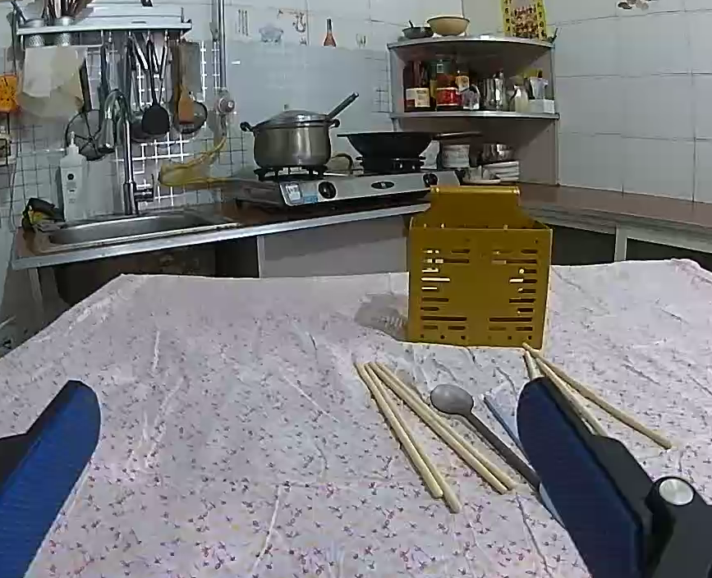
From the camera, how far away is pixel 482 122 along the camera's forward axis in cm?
232.4

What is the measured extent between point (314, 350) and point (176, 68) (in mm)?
1387

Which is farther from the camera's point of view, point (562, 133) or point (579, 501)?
point (562, 133)

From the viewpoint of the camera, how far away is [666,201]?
5.279ft

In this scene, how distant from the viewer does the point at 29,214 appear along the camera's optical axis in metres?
1.289

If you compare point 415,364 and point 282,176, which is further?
point 282,176

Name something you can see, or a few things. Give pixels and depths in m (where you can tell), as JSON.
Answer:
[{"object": "chopsticks", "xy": [413, 435], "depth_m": 0.387}, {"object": "sink counter", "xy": [134, 230]}, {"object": "pot", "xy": [294, 144], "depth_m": 1.482}]

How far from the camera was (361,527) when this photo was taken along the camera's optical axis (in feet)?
0.938

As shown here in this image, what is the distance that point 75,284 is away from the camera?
3.584ft

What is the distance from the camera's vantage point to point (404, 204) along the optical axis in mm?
1563

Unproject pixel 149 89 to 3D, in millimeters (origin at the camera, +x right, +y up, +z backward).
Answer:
(-656, 635, -1443)

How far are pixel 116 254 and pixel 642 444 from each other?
3.494ft

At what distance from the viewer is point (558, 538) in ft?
0.859

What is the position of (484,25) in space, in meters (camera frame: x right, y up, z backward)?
(0.670, 1.294, -2.236)

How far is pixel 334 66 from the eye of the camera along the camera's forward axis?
1947mm

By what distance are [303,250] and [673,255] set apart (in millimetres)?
1084

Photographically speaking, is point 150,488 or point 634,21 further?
point 634,21

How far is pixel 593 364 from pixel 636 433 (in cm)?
12.9
